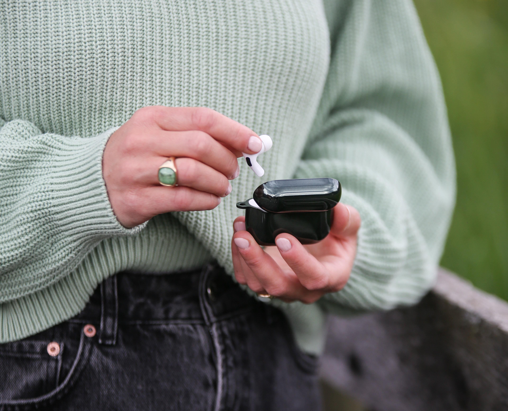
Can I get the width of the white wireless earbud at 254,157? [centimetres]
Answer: 1.9 centimetres, roughly.
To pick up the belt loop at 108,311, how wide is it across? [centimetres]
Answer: That'd be about 1.4 centimetres.
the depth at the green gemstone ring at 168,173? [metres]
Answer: I'd say 0.346 metres.
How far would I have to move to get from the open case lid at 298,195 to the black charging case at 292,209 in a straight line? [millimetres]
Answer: Roughly 13 millimetres in a straight line.
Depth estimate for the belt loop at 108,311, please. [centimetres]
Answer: The belt loop at 108,311 sits about 46.1 centimetres away.
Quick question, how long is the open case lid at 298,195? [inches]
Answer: Approximately 2.3 inches.
